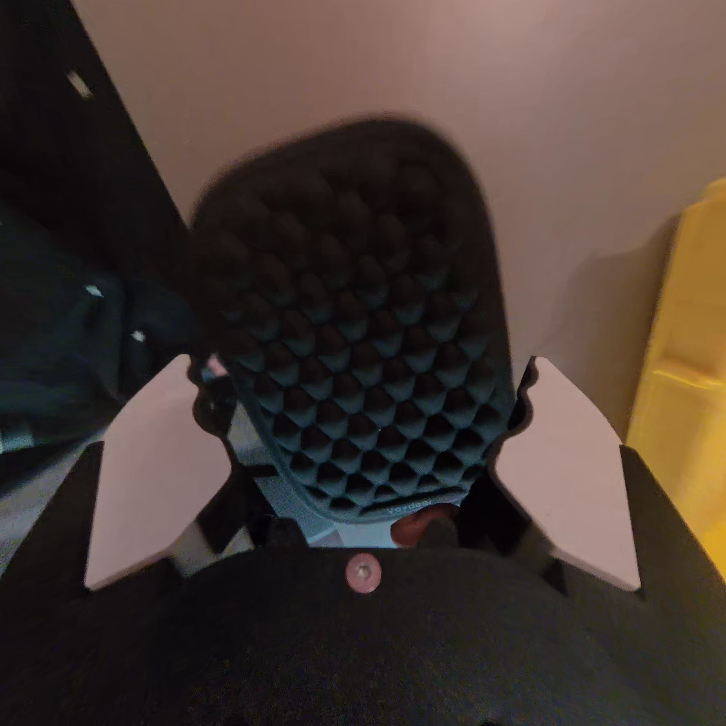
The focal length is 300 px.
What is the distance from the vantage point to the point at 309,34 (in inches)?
4.20

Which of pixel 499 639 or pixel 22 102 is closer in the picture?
pixel 499 639

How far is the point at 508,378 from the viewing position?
0.139 metres

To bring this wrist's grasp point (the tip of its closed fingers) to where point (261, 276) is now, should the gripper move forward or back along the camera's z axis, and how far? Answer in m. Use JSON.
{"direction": "back", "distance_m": 0.022}

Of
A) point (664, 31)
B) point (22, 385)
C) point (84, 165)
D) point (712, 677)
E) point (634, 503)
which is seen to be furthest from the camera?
point (22, 385)

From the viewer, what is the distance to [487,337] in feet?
0.429

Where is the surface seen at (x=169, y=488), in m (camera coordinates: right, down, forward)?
(-0.042, 0.028, 0.067)

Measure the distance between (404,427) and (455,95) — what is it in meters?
0.135

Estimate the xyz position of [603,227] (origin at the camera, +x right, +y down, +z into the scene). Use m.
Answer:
(0.104, -0.058, 0.131)

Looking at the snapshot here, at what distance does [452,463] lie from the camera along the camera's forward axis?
154 mm

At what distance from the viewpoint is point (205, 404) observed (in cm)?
9.4

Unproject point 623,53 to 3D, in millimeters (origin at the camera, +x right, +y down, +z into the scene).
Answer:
(93, -111, 109)

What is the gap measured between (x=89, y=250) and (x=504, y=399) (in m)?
0.210

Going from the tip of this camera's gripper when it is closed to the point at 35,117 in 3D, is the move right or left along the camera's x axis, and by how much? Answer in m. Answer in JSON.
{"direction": "left", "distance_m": 0.130}

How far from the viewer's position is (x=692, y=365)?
0.111 m

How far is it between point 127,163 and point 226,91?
0.056 meters

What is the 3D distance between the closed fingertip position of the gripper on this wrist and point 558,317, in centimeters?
9.5

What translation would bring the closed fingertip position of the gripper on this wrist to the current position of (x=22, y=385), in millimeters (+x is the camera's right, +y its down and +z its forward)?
(-209, 22, 42)

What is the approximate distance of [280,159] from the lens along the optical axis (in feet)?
0.360

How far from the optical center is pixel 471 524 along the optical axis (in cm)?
10.3

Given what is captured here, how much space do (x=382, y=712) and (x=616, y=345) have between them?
0.176 meters

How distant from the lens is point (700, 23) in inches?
4.16

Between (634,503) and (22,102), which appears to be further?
(22,102)

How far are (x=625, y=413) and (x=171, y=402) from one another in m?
0.214

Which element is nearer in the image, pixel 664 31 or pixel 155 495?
pixel 155 495

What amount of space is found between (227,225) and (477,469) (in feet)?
0.520

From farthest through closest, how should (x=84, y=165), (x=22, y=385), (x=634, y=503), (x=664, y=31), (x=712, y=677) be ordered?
1. (x=22, y=385)
2. (x=84, y=165)
3. (x=664, y=31)
4. (x=634, y=503)
5. (x=712, y=677)
